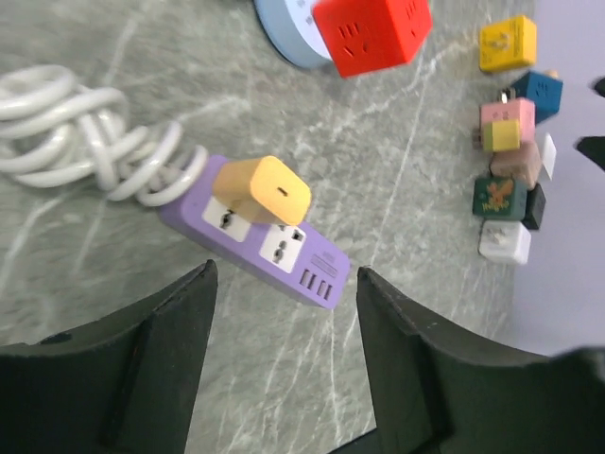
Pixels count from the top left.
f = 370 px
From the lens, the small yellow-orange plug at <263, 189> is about 20.1 cm away.
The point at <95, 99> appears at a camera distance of 16.5 cm.
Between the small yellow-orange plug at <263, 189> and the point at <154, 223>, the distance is 8.3 cm.
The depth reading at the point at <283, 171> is 20.9 cm.
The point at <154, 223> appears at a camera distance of 23.6 cm.
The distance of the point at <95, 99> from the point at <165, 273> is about 11.7 cm.
